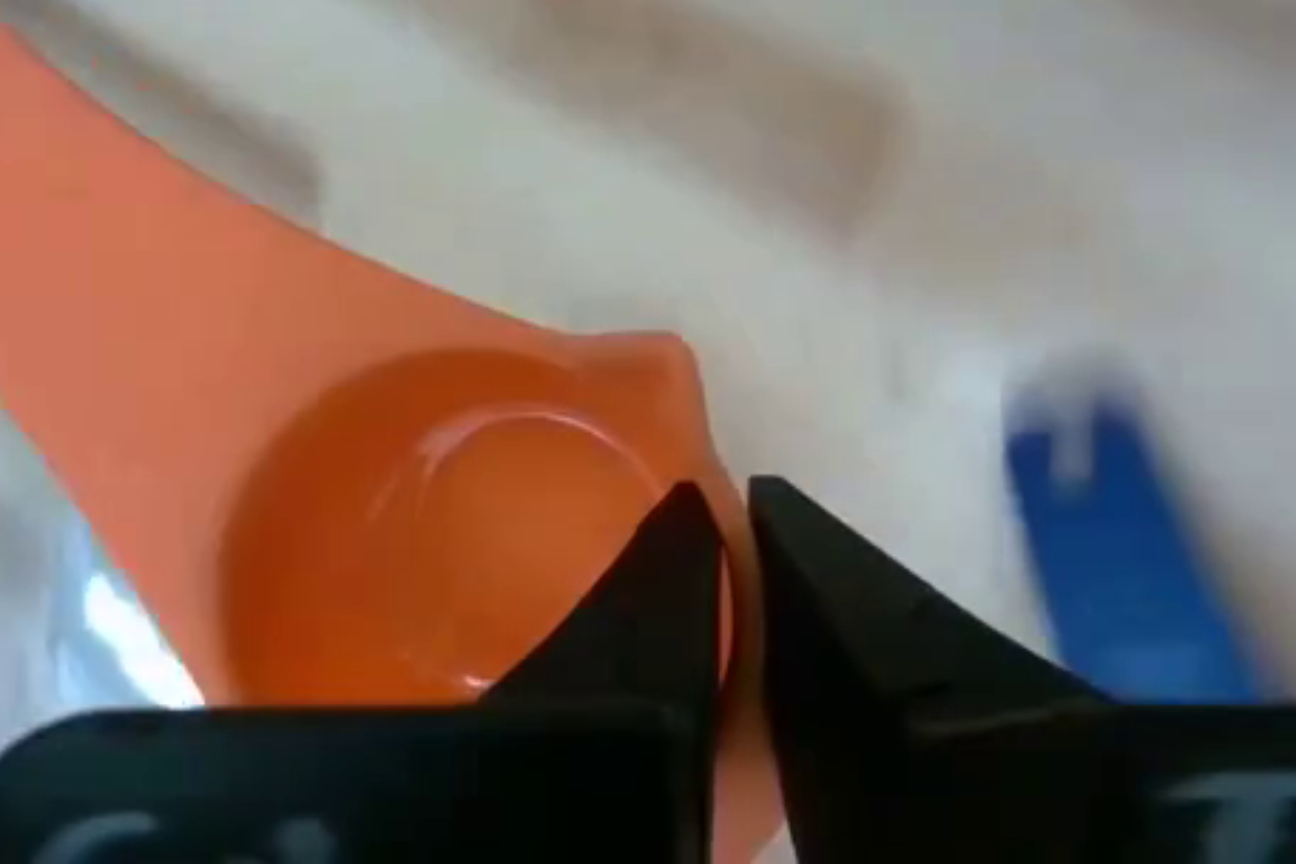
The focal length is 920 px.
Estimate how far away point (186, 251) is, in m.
0.106
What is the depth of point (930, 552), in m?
0.219
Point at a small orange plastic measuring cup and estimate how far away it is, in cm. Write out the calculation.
Pixel: (368, 464)
Edge pixels: (179, 653), (363, 259)
Size in the image = sqrt((363 - 179)^2 + (653 - 259)^2) = 435 px
Real size: about 5.0 cm
Depth = focal length * real size / size in the image = 920 * 5.0 / 435 = 10.6 cm
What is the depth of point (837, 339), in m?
0.217
